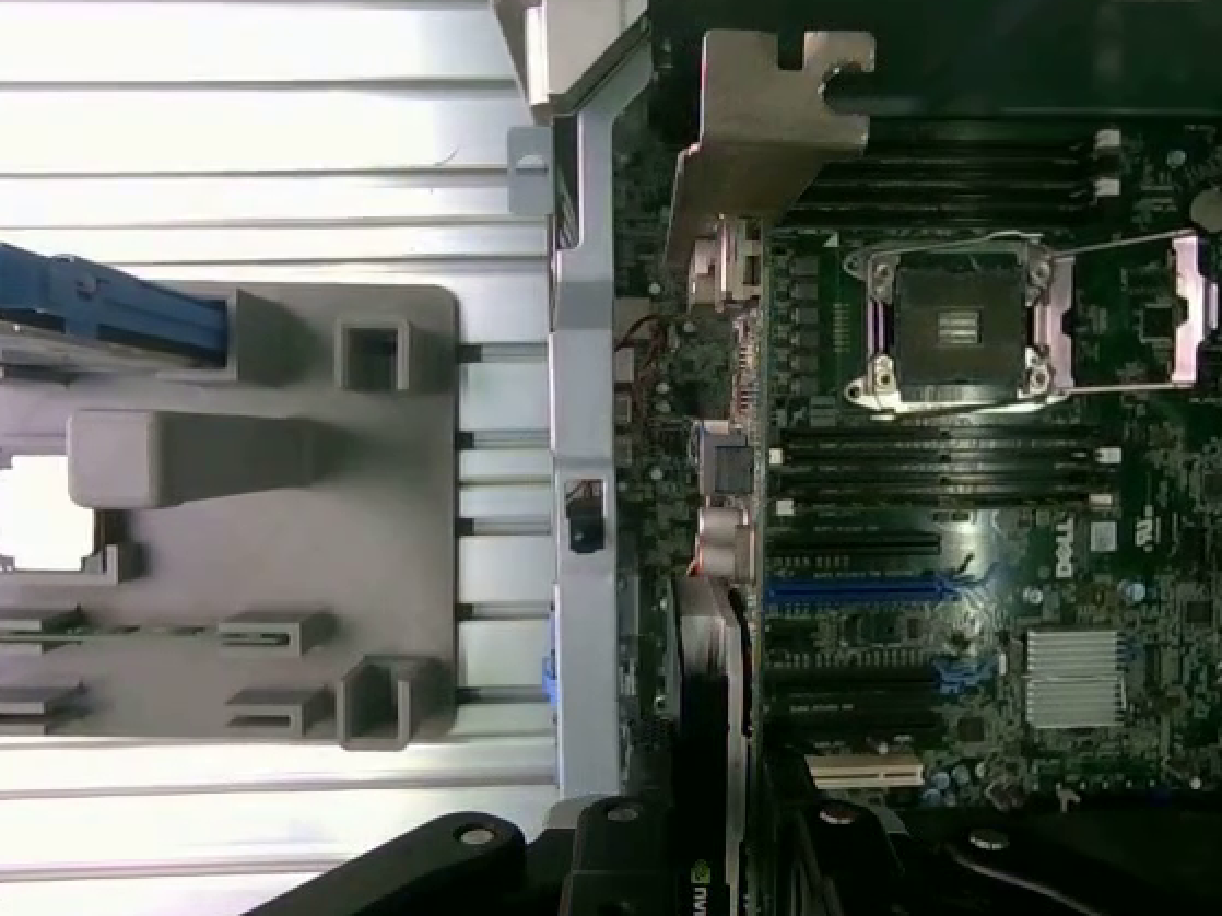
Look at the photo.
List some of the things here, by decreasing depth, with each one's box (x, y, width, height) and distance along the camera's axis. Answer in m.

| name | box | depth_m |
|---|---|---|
| silver heatsink | [1025, 630, 101, 100] | 0.386 |
| metal bracket | [1170, 234, 48, 153] | 0.327 |
| metal bracket | [507, 127, 48, 92] | 0.240 |
| metal bracket | [549, 46, 102, 752] | 0.228 |

